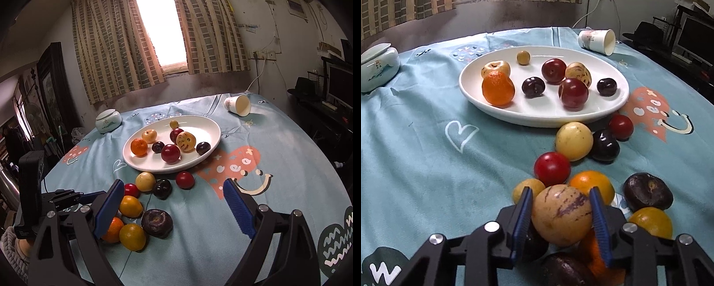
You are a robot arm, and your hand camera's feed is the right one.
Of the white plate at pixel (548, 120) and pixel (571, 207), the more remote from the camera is the white plate at pixel (548, 120).
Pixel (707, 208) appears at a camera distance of 13.7 cm.
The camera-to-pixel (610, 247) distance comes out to 6.4 cm.
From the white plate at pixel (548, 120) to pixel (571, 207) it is 10.1 cm.
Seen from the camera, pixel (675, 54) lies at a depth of 84.7 cm.
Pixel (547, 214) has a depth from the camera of 10.2 cm.
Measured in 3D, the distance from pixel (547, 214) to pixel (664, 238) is 6.4 cm.
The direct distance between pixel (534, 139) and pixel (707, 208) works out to 21.3 cm.
